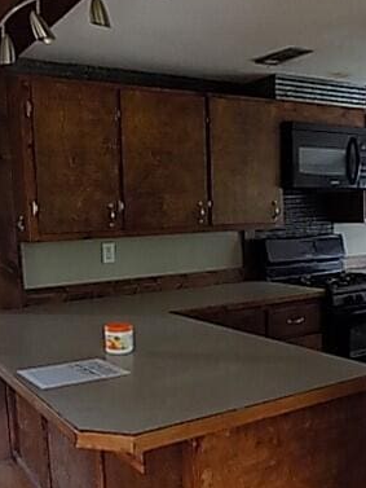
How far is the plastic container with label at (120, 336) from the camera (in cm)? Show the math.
Edges: (118, 322), (118, 355)
Actual span ≈ 11.8 cm
Span in the image = 355 - 322 = 33 px
Focal length ≈ 530 px
Depth = focal length × actual span / span in the image = 530 × 11.8 / 33 = 189.5 cm
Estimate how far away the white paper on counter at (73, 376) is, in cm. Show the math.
Edges: (17, 371), (129, 372)
Actual span ≈ 35.0 cm
Span in the image = √((129 - 17)² + (372 - 371)²) = 112 px
Depth = focal length × actual span / span in the image = 530 × 35.0 / 112 = 165.6 cm
